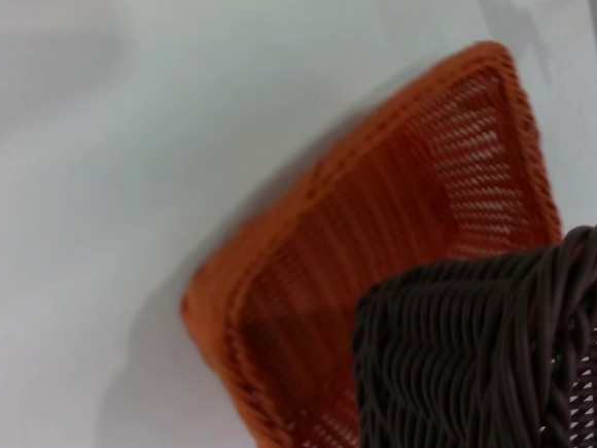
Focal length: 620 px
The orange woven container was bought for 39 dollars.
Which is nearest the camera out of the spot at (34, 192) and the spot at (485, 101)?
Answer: spot at (34, 192)
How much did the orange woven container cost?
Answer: 39 dollars
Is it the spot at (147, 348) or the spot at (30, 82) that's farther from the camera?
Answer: spot at (147, 348)
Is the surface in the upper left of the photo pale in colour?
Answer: Yes, it is pale.
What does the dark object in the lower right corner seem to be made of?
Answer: It seems to be made of woven wicker-like strands, possibly plastic or rattan.
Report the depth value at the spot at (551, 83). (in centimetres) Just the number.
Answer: 63
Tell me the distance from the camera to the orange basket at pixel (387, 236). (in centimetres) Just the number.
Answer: 46
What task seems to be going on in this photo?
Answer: Woven containers seem to be being handled, perhaps by moving or stacking one near another.
